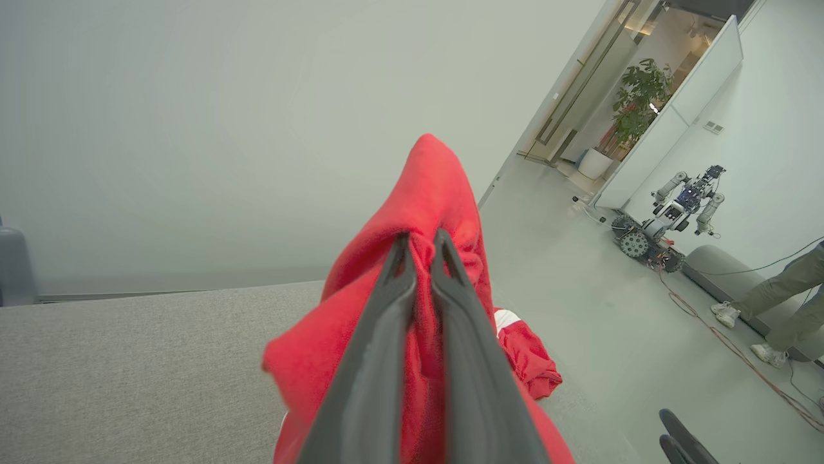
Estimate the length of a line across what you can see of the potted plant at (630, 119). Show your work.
Actual size ≈ 122.1 cm
Endpoints: (607, 168), (657, 65)
Size in pixels = √((657 − 607)² + (168 − 65)²) = 114 px
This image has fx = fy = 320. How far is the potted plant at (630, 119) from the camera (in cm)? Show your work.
Distance = focal length × actual size ÷ size in pixels = 320 × 122.1 ÷ 114 = 342.7 cm
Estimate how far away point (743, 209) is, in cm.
243.5
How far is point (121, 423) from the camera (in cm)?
23.1
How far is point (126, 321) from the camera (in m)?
0.30
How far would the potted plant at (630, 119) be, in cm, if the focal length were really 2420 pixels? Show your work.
Distance = focal length × actual size ÷ size in pixels = 2420 × 122.1 ÷ 114 = 2591.9 cm
